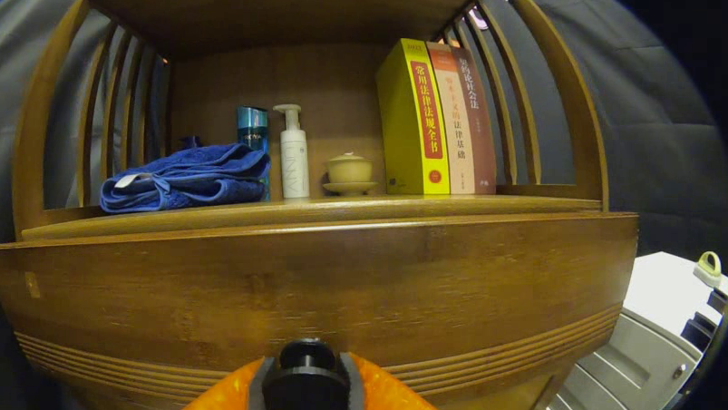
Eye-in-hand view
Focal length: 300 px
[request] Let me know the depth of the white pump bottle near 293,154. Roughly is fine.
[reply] ~19 in
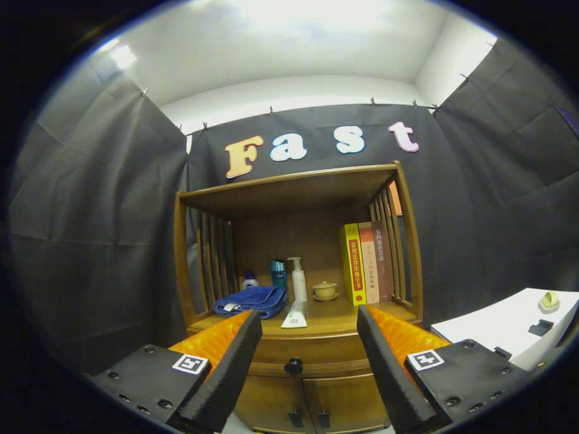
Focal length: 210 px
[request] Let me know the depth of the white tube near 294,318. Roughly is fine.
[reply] ~19 in
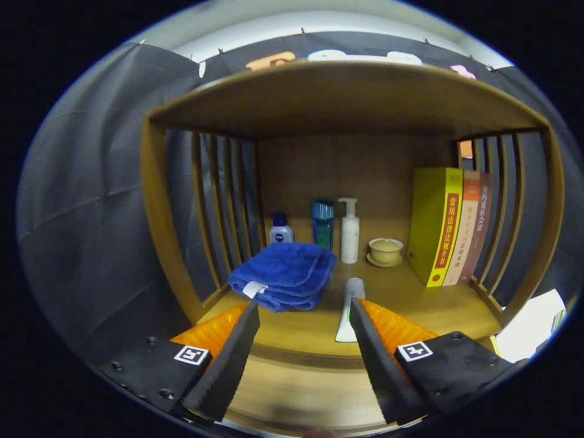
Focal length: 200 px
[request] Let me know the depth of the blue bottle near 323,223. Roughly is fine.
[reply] ~20 in
